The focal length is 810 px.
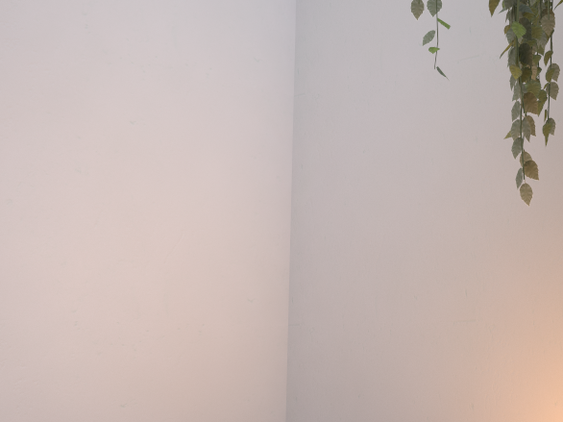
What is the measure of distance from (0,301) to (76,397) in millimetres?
348

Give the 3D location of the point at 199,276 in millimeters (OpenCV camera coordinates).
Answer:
(-265, 224, 2918)

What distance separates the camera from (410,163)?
2.84 m

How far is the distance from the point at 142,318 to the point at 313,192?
30.9 inches

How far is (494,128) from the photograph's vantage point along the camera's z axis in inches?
103

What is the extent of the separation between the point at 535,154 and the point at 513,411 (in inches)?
32.1

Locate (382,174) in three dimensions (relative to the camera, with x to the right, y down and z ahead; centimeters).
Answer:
(34, -13, 293)

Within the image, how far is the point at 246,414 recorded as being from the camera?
299cm

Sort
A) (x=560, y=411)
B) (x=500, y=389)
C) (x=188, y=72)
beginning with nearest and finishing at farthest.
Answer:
1. (x=560, y=411)
2. (x=500, y=389)
3. (x=188, y=72)

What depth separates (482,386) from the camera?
2.50m

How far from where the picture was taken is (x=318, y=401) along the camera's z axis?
9.85ft

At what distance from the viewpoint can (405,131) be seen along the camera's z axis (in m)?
2.88

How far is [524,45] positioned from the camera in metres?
0.89

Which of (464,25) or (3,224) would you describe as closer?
(3,224)

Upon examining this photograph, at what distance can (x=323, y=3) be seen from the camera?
325 centimetres

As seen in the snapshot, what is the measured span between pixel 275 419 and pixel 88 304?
0.83 m

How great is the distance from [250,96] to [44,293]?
3.37 feet

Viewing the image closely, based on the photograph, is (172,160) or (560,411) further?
(172,160)

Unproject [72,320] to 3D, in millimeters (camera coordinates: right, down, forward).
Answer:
(-580, 327, 2604)

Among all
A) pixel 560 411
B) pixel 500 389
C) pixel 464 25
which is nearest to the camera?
pixel 560 411

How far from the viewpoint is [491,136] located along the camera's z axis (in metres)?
2.61

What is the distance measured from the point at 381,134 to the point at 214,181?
59 cm

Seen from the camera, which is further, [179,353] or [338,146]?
[338,146]
